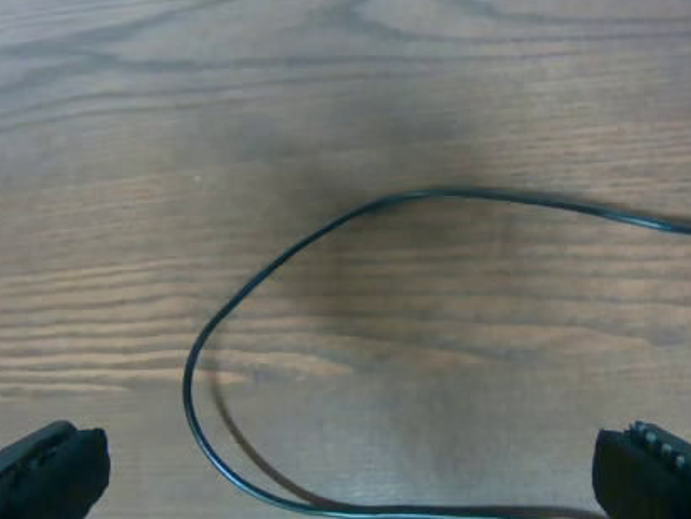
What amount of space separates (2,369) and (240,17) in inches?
11.38

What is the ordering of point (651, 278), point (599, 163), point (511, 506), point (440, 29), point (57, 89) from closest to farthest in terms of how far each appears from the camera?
point (511, 506) < point (651, 278) < point (599, 163) < point (440, 29) < point (57, 89)

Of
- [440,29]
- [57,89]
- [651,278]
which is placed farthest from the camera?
[57,89]

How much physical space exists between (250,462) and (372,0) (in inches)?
12.53

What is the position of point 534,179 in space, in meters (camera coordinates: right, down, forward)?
(0.114, -0.048, 0.326)

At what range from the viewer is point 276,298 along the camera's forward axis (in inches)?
12.83

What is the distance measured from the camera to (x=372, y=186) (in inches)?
13.41

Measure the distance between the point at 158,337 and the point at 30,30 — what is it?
284 mm

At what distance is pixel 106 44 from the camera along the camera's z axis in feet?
1.357

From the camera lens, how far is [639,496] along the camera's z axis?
8.3 centimetres

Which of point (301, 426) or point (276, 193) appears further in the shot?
point (276, 193)

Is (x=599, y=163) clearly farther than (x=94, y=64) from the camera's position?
No

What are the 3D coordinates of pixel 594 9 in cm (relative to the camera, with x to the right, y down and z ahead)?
(16.6, -16.7, 35.9)

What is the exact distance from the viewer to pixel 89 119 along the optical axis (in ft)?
1.288

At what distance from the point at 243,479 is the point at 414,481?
92 millimetres

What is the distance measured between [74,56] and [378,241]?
282mm

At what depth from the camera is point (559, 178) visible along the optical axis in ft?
1.062

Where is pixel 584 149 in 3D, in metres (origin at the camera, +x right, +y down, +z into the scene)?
(0.145, -0.066, 0.327)

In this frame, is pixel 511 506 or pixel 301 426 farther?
pixel 301 426

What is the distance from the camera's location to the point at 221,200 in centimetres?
35.4

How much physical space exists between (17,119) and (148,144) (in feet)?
0.365

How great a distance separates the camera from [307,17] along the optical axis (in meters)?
0.393

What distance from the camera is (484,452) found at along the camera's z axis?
28.1 centimetres
